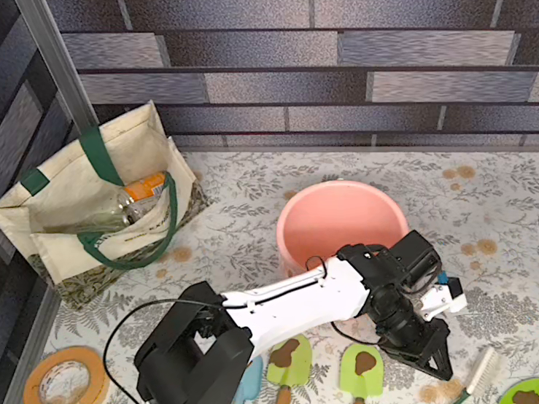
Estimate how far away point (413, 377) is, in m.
0.897
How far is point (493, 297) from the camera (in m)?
0.995
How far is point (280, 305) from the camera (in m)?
0.543
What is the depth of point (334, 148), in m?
1.250
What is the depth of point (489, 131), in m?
1.250
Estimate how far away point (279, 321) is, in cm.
53.3
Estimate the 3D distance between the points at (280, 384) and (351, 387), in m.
0.119
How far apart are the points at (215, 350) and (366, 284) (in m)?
0.204
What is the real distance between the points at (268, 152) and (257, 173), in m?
0.071
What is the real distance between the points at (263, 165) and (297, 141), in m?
0.117
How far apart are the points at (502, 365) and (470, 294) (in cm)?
14.3
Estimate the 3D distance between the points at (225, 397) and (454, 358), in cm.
52.3
